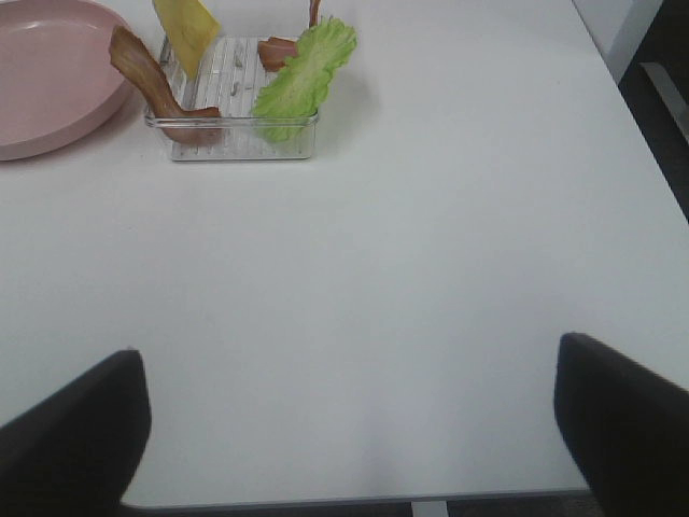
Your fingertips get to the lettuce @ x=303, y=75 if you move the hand 2.6 centimetres to the left, 3.9 centimetres up and 35.8 centimetres forward.
